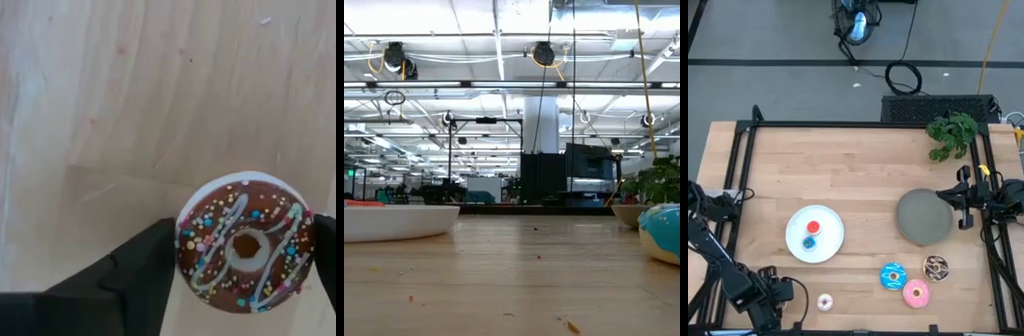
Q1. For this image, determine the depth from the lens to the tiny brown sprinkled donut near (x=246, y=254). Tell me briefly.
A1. Roughly 3.7 in.

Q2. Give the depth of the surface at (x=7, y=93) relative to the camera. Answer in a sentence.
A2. The camera is 4.7 in from the surface at (x=7, y=93).

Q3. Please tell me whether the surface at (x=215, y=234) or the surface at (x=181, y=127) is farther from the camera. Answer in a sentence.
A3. The surface at (x=181, y=127) is more distant.

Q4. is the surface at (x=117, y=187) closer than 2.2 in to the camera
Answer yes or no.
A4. No

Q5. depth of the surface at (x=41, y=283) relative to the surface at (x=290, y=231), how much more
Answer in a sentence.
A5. It's 1.8 in deeper.

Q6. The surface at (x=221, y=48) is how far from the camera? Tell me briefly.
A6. Somewhere near 4.5 in.

